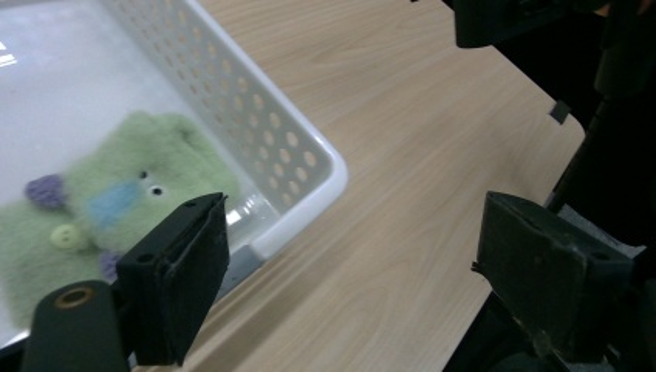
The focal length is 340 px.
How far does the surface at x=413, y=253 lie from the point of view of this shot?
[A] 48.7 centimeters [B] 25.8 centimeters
B
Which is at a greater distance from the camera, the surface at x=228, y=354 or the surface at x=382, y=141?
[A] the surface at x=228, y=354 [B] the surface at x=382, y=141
B
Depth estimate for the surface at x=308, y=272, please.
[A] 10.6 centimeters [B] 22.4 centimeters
B
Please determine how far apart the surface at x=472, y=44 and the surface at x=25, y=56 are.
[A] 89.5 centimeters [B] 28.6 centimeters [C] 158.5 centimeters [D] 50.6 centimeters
B
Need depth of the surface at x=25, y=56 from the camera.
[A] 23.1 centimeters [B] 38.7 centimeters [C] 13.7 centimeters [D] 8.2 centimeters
A
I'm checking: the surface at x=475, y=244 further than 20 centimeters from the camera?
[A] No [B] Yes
B
